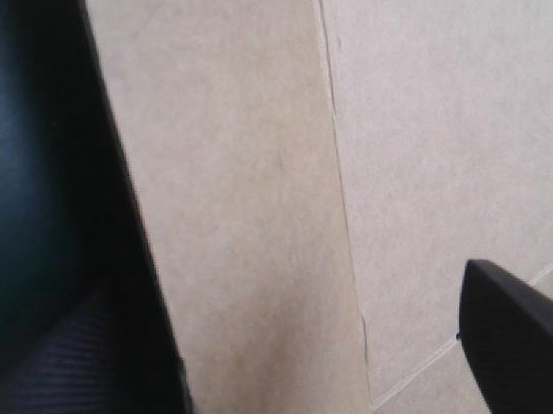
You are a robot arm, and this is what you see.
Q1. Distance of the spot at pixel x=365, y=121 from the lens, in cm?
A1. 19.2 cm

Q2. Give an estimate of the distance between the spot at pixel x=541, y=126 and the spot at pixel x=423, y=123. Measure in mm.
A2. 100 mm

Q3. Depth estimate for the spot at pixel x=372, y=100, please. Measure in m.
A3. 0.192 m

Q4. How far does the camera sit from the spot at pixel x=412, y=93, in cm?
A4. 20.5 cm

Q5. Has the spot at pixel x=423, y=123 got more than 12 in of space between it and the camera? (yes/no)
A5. no

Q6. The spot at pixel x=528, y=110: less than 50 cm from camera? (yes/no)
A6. yes

